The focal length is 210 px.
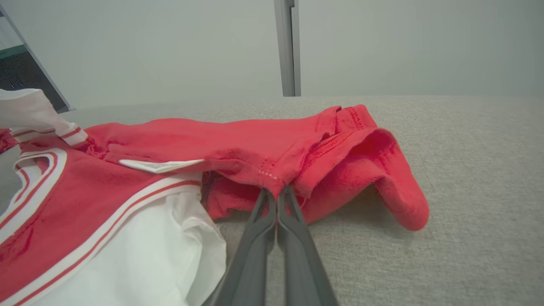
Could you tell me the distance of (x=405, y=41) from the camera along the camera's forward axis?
47.8cm

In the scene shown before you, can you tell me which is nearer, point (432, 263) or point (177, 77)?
point (432, 263)

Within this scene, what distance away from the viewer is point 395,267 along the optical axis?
0.374 feet

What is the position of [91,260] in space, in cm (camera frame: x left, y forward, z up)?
(11.7, 13.2, -5.9)

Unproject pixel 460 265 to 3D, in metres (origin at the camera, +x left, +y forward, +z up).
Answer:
(-0.103, 0.110, -0.052)

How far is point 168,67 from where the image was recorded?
0.680 meters

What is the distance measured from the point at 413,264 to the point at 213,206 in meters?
0.126

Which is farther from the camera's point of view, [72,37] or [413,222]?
[72,37]

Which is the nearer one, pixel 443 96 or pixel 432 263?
pixel 432 263

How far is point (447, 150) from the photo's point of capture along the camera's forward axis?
0.184 metres

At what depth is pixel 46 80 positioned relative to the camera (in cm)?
80.0

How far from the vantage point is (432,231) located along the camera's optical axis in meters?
0.127

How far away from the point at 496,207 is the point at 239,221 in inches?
6.87

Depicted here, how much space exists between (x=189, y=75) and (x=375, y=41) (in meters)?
0.550

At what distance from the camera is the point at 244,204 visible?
136mm

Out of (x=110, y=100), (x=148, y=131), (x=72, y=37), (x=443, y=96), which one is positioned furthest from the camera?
(x=110, y=100)

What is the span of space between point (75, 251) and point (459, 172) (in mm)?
288

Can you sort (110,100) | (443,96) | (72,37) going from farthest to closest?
(110,100), (72,37), (443,96)

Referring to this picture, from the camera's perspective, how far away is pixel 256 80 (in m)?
0.645

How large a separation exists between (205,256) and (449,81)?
0.672 metres

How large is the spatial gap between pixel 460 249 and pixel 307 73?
0.565 m

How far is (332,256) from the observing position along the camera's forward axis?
122 mm

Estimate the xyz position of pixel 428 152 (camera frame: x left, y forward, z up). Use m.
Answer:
(-0.139, 0.184, 0.016)
